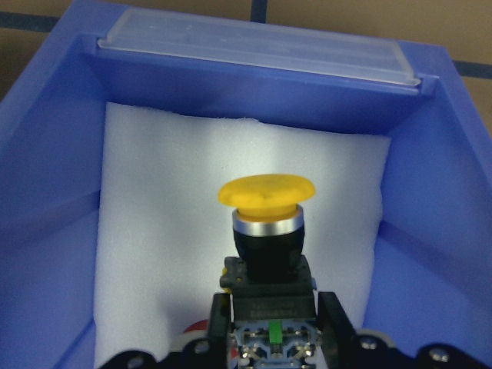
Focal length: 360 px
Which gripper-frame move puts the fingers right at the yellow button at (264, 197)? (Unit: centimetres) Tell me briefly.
0.5 centimeters to the left, 5.4 centimeters up and 1.3 centimeters back to get there.

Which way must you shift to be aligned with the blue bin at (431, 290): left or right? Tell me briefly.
My answer: right.

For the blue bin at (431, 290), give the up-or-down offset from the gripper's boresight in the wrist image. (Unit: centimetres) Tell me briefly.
Move 0.6 centimeters up.

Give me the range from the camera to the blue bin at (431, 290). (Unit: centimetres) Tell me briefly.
17.0 centimeters or so.

